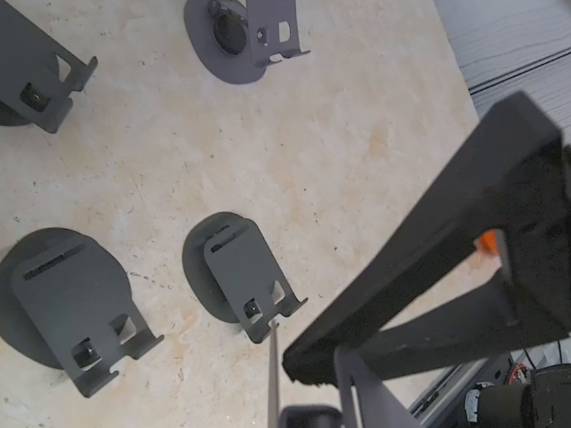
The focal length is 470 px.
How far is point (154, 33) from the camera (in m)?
0.379
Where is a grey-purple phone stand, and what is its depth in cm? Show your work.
Location: (223, 33)
Edges: (184, 21), (295, 4)
Size in the image = √((295 − 184)² + (21 − 4)²) = 112 px
Actual size ≈ 9.7 cm
Distance from the camera = focal length × actual size / size in the image = 470 × 9.7 / 112 = 40.7 cm
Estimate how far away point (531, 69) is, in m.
0.642
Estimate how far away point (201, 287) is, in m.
0.361
